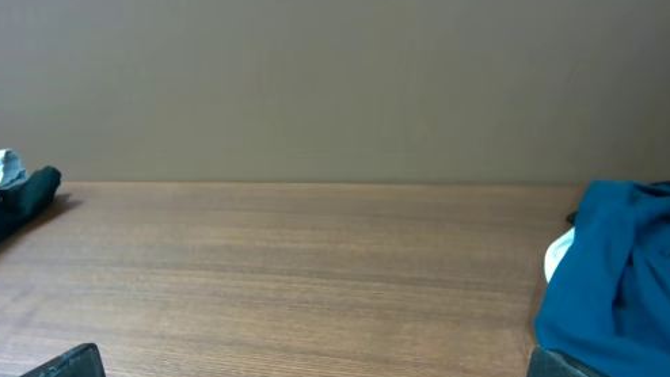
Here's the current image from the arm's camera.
Looking at the point at (6,220) and the point at (635,213), the camera sits closer to the point at (635,213).
Looking through the camera, the point at (412,105) is about 58.1 centimetres away.
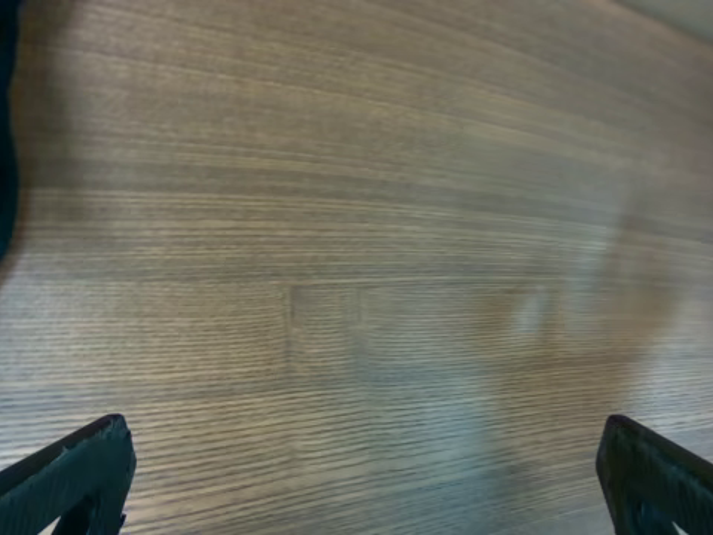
Looking at the point at (11,454) and the point at (360,451), the camera sits closer to the point at (11,454).
Looking through the camera, the point at (484,265) is about 29.6 centimetres away.
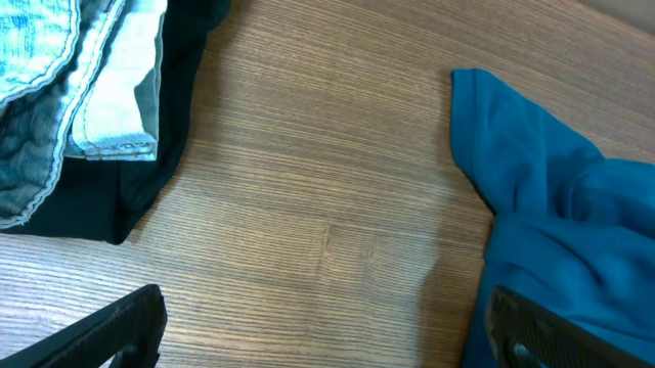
Looking through the camera, the point at (339,129) is about 26.2 centimetres away.
